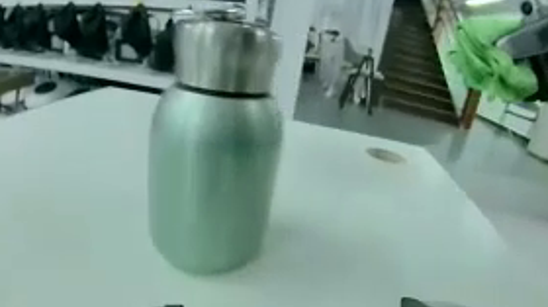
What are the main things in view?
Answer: Green bottle, white table, stairs, bright green cloth or bag, dark bags on a rack
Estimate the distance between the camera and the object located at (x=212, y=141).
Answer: Approx. 5 inches.
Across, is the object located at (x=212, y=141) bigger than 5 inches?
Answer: No.
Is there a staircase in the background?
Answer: Yes, there is.
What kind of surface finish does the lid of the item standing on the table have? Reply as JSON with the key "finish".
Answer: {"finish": "brushed metal"}
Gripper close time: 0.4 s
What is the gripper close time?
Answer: 0.4 s
